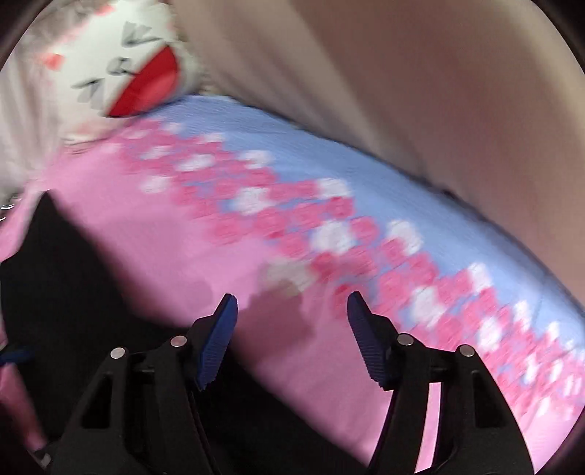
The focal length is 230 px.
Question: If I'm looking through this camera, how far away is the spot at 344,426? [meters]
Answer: about 0.102 meters

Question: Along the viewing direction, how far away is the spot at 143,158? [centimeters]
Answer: about 27.0 centimeters

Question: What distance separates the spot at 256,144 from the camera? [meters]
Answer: about 0.282 meters

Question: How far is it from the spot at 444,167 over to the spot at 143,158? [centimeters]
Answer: about 40.1 centimeters

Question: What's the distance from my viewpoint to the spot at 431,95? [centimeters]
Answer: about 13.3 centimeters

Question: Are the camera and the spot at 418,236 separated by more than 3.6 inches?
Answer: yes

